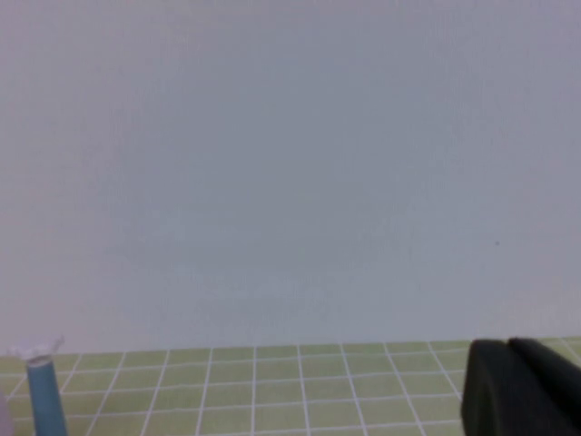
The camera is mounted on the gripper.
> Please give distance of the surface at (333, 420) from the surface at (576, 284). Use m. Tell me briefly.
About 0.317 m, straight-line.
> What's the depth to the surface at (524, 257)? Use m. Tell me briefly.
Roughly 0.596 m.
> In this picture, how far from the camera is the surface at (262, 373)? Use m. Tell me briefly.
Maybe 0.571 m.
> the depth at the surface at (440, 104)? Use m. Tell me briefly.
0.542 m or so.
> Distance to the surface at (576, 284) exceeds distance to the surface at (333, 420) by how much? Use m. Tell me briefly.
The gap is 0.110 m.
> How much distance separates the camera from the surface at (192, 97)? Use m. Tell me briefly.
The camera is 0.535 m from the surface at (192, 97).
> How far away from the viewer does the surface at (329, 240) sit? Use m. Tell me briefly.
I'd say 0.585 m.
